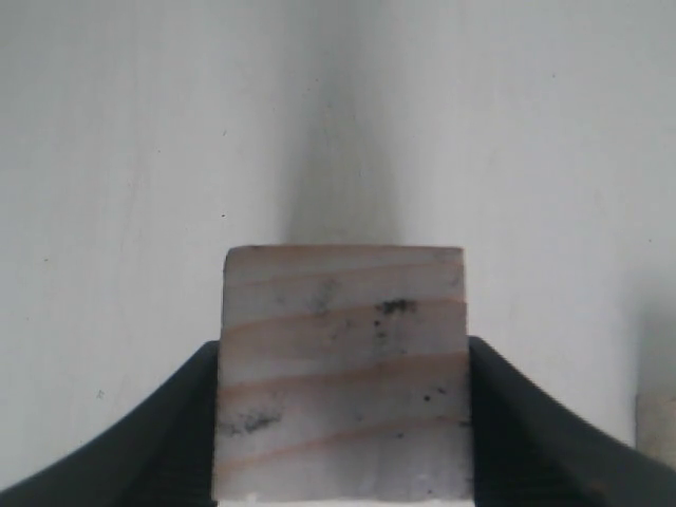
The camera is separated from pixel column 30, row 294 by 31.0 centimeters.
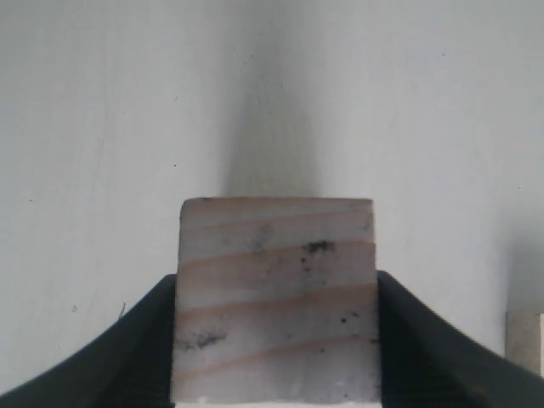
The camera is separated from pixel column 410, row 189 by 32.0 centimeters.
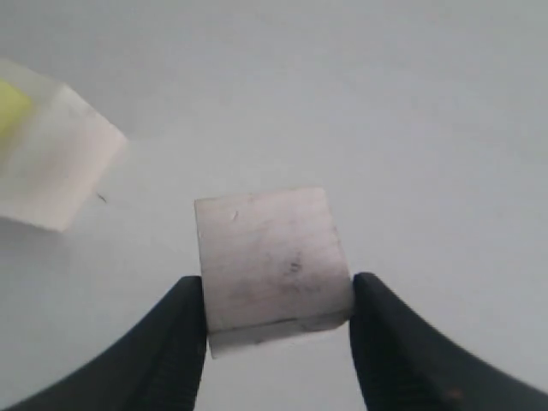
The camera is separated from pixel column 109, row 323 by 26.9 centimeters.
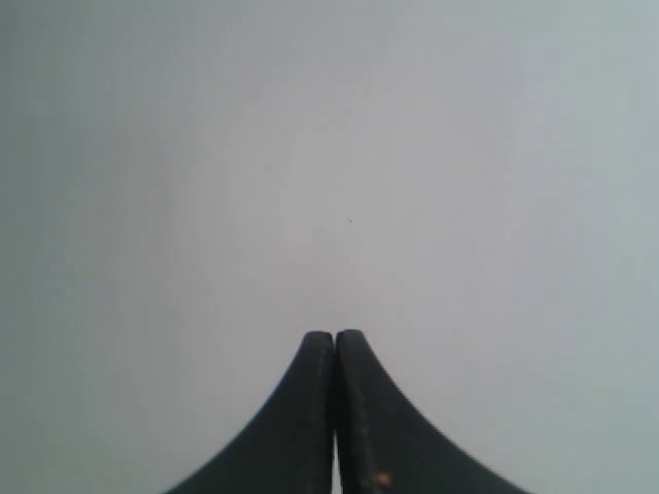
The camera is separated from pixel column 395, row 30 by 51.2 centimeters.
